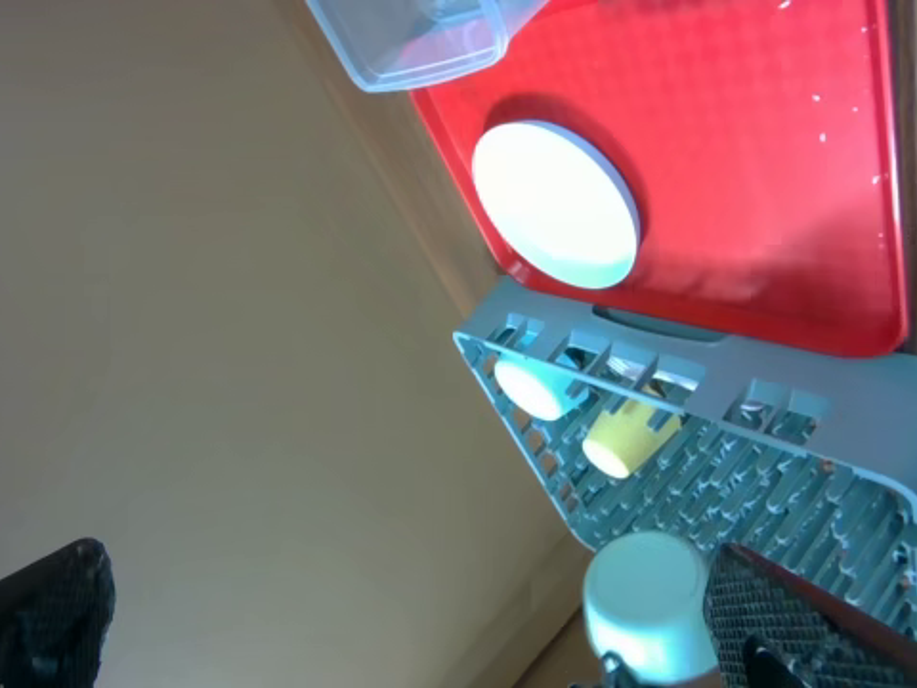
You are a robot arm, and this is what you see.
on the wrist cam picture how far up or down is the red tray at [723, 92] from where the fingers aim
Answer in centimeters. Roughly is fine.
5 up
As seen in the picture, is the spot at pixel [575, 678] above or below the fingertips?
below
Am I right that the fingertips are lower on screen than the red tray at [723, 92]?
yes
